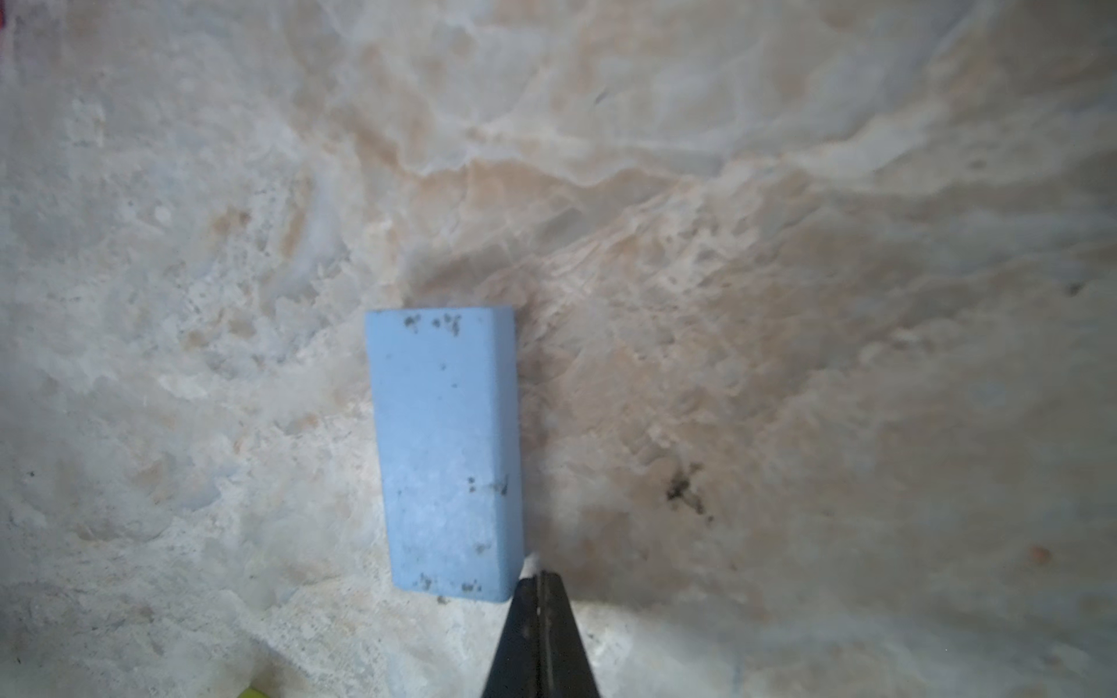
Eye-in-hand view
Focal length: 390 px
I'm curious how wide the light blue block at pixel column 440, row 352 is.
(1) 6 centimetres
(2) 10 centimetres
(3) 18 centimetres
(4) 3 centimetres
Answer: 4
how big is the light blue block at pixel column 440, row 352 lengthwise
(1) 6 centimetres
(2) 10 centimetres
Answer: 1
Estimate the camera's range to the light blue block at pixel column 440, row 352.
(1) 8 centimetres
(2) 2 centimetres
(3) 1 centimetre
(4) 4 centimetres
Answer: 1
